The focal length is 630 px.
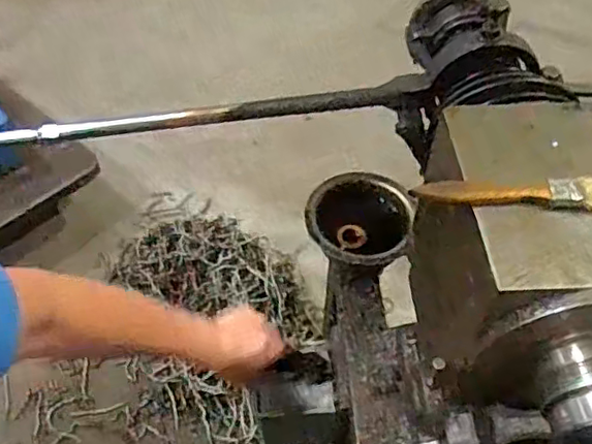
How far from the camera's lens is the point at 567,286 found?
38.9 centimetres

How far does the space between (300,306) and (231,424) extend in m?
0.353

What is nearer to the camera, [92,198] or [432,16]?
[432,16]

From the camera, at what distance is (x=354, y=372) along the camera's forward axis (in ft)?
2.270

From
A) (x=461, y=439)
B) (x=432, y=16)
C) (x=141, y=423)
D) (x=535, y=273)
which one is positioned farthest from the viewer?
(x=141, y=423)

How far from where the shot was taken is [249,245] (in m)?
1.545

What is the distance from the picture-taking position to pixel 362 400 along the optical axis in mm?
680

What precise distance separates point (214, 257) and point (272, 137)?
683 mm

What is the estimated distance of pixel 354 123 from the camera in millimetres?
1951

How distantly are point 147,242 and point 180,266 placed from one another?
20.5 cm

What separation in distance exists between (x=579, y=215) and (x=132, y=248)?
4.392 ft

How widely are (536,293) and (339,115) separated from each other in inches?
63.66

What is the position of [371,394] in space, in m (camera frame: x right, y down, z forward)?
(0.082, 0.188, 0.680)

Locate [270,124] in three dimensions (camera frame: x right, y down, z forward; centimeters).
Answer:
(-8.6, -32.4, 207.4)

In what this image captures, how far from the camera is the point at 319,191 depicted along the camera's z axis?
787mm

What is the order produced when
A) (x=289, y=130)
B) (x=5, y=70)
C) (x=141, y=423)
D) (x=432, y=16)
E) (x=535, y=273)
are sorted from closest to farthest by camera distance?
(x=535, y=273)
(x=432, y=16)
(x=141, y=423)
(x=289, y=130)
(x=5, y=70)

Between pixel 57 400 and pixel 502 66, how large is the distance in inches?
48.58

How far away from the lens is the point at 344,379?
0.693 meters

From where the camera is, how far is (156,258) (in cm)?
156.6

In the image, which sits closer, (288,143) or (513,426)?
(513,426)

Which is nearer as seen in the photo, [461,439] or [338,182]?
[461,439]

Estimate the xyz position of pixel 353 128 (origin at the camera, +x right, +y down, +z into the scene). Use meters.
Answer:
(0.182, -0.294, 1.963)

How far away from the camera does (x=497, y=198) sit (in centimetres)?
42.6
